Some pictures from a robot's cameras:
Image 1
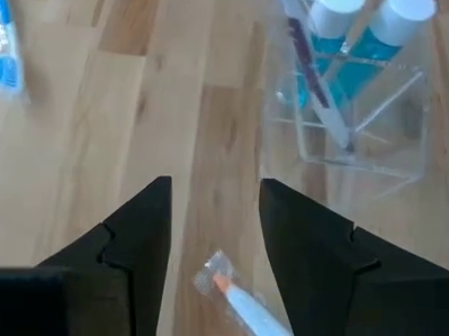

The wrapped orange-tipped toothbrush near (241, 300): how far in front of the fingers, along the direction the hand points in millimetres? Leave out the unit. 67
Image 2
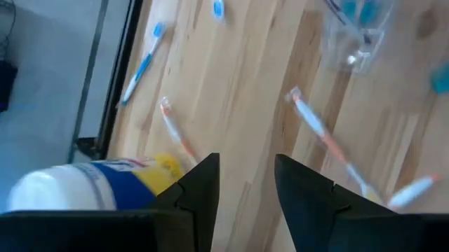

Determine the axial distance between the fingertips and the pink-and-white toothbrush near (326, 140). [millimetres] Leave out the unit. 203
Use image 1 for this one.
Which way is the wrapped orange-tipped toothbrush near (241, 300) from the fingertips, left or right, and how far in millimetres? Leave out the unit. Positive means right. 22
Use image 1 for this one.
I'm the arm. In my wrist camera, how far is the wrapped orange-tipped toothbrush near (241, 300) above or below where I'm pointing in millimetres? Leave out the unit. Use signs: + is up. -103
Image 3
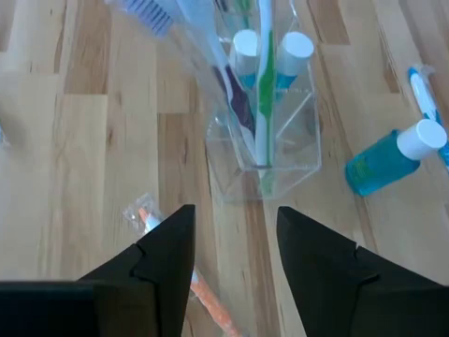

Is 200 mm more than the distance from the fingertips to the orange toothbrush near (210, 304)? yes
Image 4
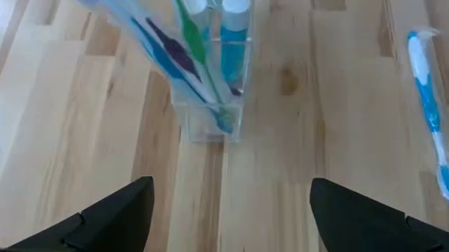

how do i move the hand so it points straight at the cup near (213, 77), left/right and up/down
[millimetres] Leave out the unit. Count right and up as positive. [-6, 28]
